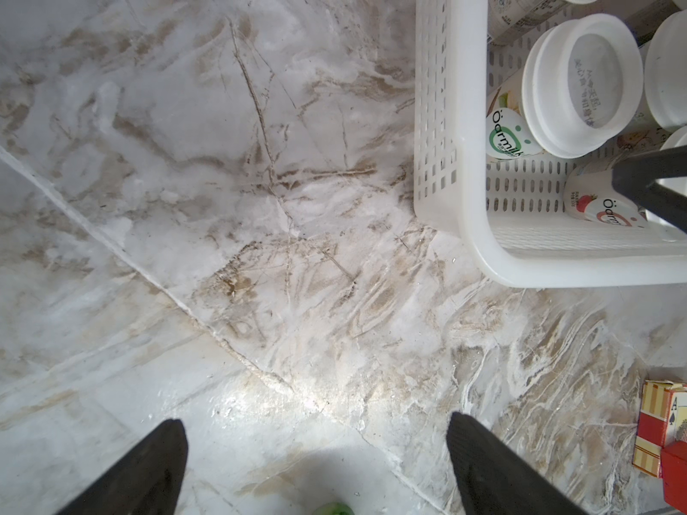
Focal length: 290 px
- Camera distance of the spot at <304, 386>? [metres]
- 0.219 metres
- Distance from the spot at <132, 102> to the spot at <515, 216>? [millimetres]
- 305 millimetres
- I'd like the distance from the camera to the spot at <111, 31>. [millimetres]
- 170 millimetres
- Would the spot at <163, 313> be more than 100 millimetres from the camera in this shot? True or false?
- True
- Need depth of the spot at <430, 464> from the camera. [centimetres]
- 25.9 centimetres
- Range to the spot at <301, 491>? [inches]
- 8.7 inches
